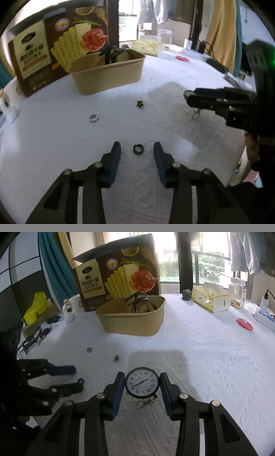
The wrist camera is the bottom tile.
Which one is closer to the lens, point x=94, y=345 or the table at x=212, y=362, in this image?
The table at x=212, y=362 is nearer the lens.
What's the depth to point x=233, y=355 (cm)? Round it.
Close to 14 centimeters.
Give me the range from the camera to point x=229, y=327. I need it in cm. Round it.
About 20 centimeters.
